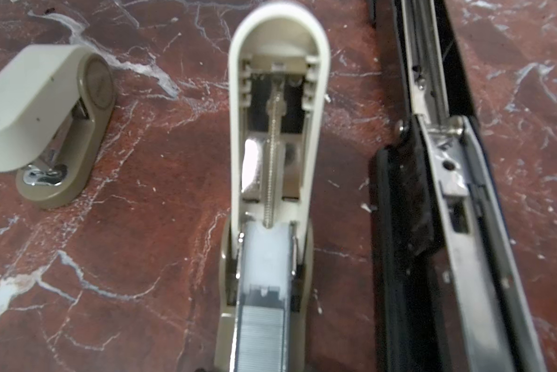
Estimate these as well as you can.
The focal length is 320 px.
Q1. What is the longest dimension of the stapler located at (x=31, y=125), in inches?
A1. 2.5 inches

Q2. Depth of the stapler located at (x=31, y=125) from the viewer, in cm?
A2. 11.1 centimeters

